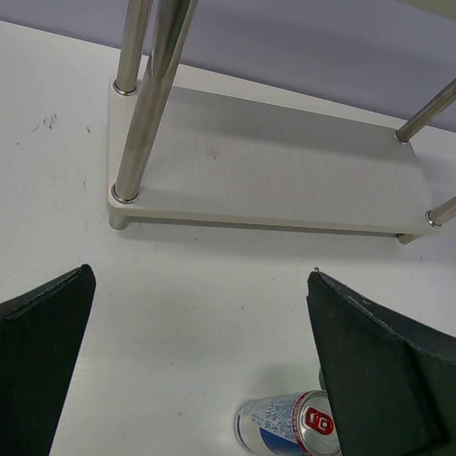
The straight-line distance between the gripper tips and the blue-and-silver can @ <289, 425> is 22.0 centimeters.
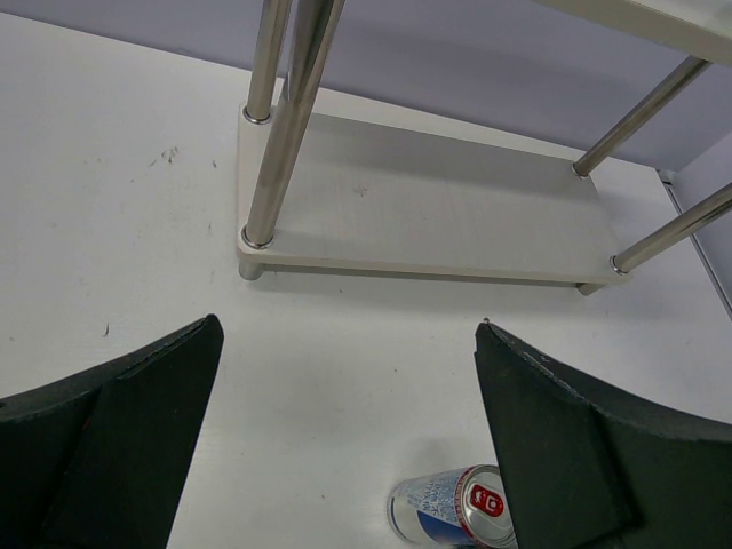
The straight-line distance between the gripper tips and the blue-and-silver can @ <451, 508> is 22.5 centimeters.
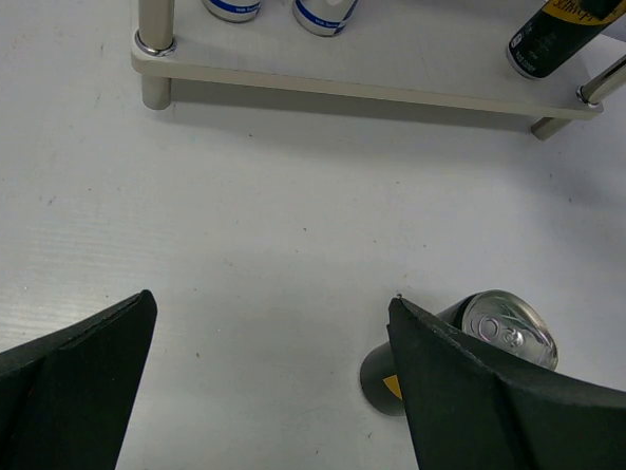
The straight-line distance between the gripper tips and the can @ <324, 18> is 30.4 centimeters.
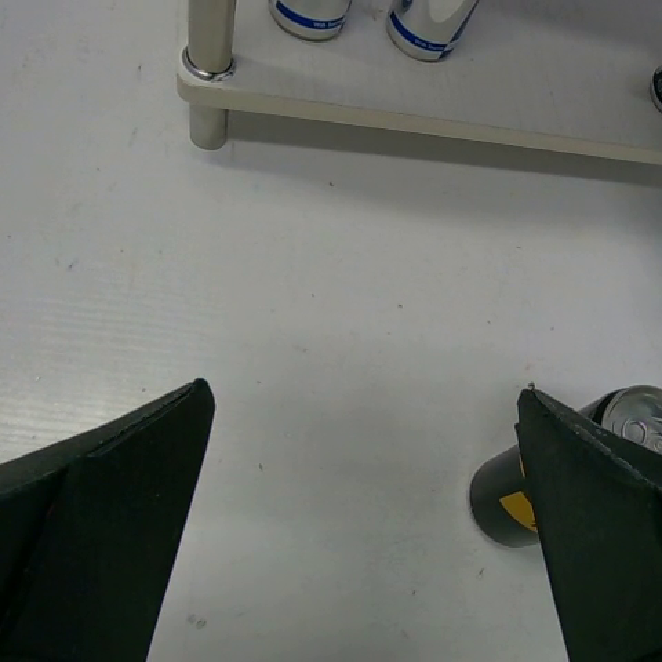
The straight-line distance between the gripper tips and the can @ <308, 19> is 28.8 centimeters.
